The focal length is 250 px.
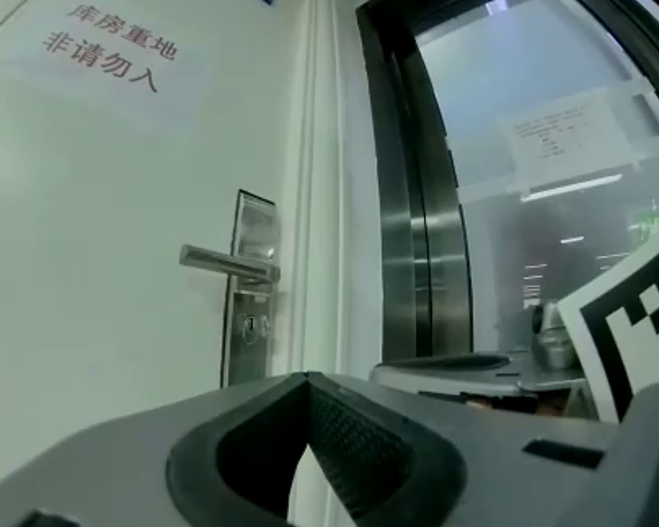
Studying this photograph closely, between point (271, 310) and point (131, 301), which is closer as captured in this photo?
point (131, 301)

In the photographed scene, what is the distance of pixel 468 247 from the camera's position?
60.5 centimetres

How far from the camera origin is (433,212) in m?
0.670

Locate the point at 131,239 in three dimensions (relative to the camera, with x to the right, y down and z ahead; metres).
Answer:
(-0.225, -0.027, 0.228)

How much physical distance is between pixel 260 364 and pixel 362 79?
2.974 ft

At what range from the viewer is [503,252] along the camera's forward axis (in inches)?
22.17

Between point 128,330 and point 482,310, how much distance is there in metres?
0.692

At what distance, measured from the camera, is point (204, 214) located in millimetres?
305

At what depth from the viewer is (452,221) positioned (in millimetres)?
640

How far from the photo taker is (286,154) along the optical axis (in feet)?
1.433

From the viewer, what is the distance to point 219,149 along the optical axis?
330 mm

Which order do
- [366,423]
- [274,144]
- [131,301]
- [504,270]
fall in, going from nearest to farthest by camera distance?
[366,423] → [131,301] → [274,144] → [504,270]

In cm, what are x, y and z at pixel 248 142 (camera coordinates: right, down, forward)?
(-13.3, -20.5, 37.5)

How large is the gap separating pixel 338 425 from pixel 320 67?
2.295ft

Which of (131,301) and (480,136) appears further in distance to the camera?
(480,136)

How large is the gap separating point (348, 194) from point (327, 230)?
106 mm

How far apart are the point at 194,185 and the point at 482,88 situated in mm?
901

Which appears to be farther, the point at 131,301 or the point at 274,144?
the point at 274,144

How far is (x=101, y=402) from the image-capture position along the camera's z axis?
0.178 metres

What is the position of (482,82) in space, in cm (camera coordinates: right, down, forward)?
(52.4, -59.3, 64.9)

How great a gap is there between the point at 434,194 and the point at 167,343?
2.354 ft

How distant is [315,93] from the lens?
1.597 feet

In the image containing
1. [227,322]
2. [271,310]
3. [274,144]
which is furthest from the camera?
[274,144]
